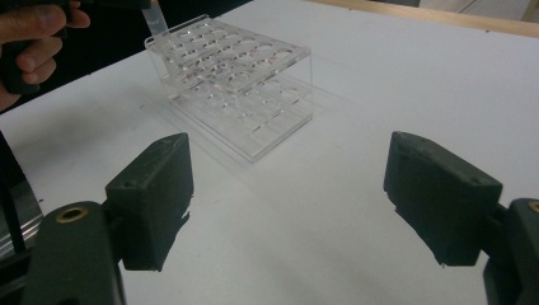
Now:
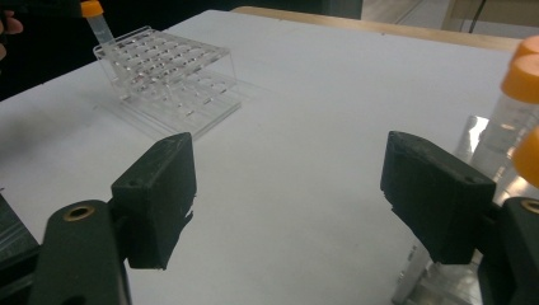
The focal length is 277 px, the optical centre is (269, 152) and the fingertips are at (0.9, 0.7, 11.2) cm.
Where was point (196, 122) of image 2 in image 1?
[261, 138]
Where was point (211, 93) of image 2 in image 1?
[280, 102]
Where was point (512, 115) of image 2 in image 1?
out of view
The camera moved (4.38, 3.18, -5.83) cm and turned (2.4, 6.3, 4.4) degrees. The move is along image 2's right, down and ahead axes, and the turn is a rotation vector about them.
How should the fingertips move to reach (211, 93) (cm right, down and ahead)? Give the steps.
Same point in image 1: (280, 102)
Lens distortion: small
With the camera's turn undone = (280, 102) rotated by (-2.4, -6.3, -4.4) degrees = (246, 114)
Parallax in x = 246 - 211 = 35 px
Pixels from centre = 246 - 269 = -23 px
Depth = (focal length * move right - pixels from centre * move ahead) / parallax = (277 * 4.38 - (-23) * (-5.83)) / 35 = (1213.26 - 134.09) / 35 = 1079.17 / 35 = 30.8 cm
Right of the camera = (x - centre x) * depth / focal length = (211 - 269) * 30.8 / 277 = -6.4 cm
Down from the camera = (y - centre y) * depth / focal length = (93 - 152) * 30.8 / 277 = -6.6 cm
Offset = (right, down, depth) - fingertips = (-6.4, -6.6, 30.8) - (0.9, 0.7, 11.2) = (-7.3, -7.3, 19.6) cm
Between the fingers? no
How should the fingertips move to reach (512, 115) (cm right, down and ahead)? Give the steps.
Same point in image 1: out of view, so can't triangulate
Estimated depth ~ 11.6 cm
Right of the camera = (x - centre x) * depth / focal length = (512 - 269) * 11.6 / 277 = 10.2 cm
Down from the camera = (y - centre y) * depth / focal length = (115 - 152) * 11.6 / 277 = -1.5 cm
Offset = (right, down, depth) - fingertips = (10.2, -1.5, 11.6) - (0.9, 0.7, 11.2) = (9.3, -2.2, 0.4) cm
Between the fingers? no
